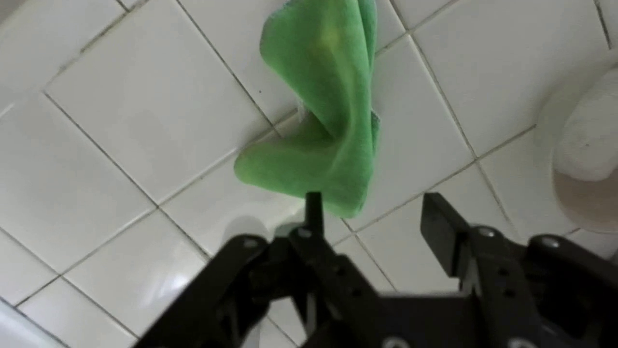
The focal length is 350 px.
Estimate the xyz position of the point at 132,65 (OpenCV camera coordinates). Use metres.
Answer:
(-0.118, -0.073, 0.235)

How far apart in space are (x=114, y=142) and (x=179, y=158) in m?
0.046

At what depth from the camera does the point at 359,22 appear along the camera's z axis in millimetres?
195

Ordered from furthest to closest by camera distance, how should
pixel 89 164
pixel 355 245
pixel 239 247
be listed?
pixel 355 245, pixel 89 164, pixel 239 247

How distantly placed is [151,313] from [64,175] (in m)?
0.142

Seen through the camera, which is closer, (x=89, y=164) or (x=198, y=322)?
(x=198, y=322)

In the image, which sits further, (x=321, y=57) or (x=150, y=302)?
(x=150, y=302)

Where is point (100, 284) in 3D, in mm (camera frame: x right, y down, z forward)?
(-180, 94, 304)

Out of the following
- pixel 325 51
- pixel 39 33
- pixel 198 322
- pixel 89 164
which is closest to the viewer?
pixel 198 322

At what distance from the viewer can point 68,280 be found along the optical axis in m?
0.301

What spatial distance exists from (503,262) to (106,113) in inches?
10.00

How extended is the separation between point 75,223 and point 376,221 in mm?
240

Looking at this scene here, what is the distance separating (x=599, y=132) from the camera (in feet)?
0.813

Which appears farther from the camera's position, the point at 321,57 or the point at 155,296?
the point at 155,296

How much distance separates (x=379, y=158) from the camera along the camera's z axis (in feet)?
0.887

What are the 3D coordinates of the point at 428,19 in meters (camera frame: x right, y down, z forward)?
(0.078, -0.102, 0.232)

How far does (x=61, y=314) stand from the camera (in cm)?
31.4

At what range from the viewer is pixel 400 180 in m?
0.279

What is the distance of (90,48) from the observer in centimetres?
23.0

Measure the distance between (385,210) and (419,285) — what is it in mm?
89

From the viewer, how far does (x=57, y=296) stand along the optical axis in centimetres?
30.6

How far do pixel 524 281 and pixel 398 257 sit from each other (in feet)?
0.727

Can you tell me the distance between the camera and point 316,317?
0.104 metres
